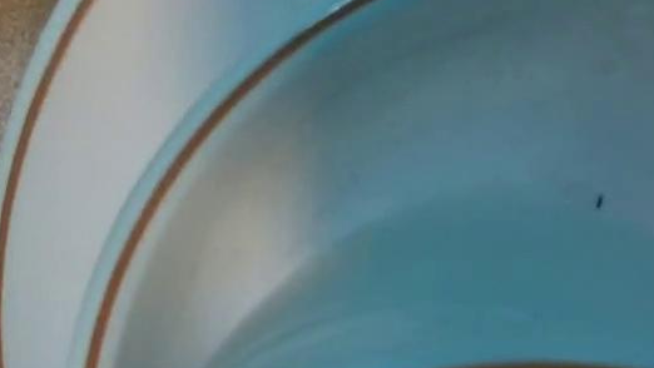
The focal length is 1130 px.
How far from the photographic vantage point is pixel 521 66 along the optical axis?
155mm

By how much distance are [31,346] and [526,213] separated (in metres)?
0.072

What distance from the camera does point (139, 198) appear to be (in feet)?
0.516

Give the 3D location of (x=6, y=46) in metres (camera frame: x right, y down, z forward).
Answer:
(-0.047, -0.020, 0.171)

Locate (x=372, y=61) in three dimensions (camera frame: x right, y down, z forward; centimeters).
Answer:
(0.6, -1.7, 15.6)

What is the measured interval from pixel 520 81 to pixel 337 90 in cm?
2.5

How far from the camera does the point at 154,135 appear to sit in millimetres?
156

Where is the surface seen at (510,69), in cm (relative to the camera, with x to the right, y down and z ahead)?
(2.5, -1.6, 15.5)

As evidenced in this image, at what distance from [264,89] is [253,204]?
0.017 meters

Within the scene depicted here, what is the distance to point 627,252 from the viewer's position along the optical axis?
154mm

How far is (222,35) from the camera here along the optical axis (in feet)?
0.505

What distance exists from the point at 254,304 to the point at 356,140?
2.7cm

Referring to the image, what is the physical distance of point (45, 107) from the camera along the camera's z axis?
15.4cm

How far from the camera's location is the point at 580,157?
0.156m

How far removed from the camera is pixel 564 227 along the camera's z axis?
0.156m

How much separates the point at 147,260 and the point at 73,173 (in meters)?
0.016

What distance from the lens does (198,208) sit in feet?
0.522
